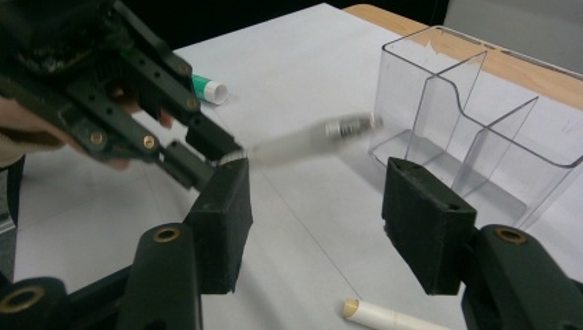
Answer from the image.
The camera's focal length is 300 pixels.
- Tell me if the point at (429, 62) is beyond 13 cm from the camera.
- Yes.
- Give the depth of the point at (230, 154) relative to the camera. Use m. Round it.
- 0.16 m.
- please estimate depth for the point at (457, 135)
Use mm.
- 182 mm.
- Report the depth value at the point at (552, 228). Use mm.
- 210 mm.
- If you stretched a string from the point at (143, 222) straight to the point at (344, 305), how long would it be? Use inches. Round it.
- 7 in.
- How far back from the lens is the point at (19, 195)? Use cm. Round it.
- 27 cm.
